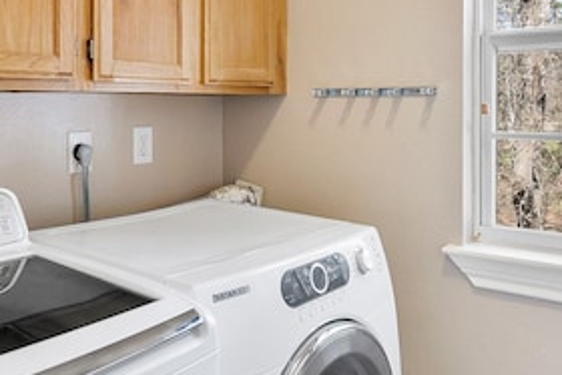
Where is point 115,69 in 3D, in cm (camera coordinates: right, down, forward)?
(-43, -31, 151)

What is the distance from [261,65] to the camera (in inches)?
79.2

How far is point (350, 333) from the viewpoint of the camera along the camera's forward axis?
4.85 feet

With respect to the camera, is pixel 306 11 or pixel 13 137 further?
pixel 306 11

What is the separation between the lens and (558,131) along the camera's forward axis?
5.74ft

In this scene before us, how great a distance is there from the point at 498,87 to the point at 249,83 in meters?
0.78

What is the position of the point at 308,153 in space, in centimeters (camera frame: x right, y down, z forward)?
(9, -13, 212)

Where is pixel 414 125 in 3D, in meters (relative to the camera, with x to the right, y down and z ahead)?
(0.41, -0.20, 1.87)

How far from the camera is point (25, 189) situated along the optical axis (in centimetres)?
173

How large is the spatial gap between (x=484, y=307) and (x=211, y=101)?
46.7 inches

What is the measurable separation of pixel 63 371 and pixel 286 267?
0.59 metres

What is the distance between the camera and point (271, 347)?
128 centimetres

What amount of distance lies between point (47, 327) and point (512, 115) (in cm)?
143

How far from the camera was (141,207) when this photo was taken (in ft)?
6.79

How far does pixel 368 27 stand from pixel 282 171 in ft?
2.00

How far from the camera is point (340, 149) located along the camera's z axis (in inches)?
80.5

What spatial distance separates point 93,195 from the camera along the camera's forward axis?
191 centimetres

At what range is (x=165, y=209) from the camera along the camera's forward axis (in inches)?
75.8

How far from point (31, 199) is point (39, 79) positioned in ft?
1.66

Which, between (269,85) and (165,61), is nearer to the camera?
(165,61)

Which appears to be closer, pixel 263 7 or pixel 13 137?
pixel 13 137
